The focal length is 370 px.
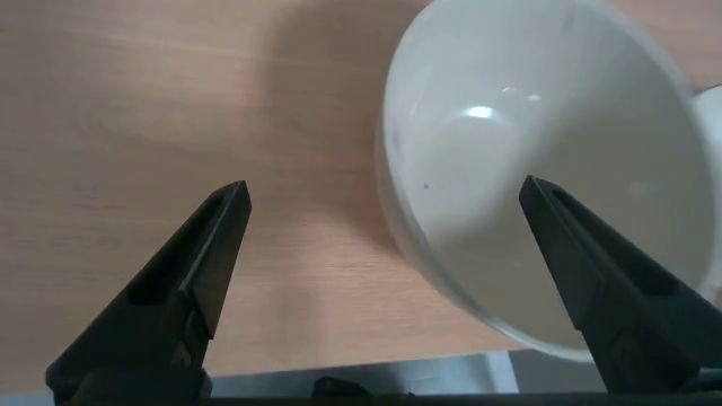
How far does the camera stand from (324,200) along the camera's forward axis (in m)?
0.195

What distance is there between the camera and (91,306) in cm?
16.0

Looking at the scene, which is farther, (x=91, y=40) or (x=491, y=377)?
(x=491, y=377)

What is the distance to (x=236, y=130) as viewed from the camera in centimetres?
19.1

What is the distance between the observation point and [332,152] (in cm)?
20.1

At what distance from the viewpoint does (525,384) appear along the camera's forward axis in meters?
0.862

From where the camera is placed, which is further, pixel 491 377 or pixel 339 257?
pixel 491 377

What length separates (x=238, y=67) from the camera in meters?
0.197

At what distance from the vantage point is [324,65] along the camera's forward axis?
209 millimetres

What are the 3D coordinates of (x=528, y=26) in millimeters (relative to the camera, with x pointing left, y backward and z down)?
(-81, -178, -88)

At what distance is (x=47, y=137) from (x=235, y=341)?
0.416 ft

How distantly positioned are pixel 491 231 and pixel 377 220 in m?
0.066

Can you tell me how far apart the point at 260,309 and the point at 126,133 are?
0.348 feet

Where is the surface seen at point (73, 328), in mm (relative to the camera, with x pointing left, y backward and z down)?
(124, -159, 52)

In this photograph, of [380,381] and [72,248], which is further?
[380,381]

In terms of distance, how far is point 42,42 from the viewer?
17.4 cm

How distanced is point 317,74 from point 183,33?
7.2 cm

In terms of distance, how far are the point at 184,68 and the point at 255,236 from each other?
9.5 centimetres

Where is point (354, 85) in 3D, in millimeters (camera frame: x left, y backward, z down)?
(4, -212, -70)

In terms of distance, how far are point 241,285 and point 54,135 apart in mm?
110

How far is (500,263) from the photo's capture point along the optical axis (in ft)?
0.675
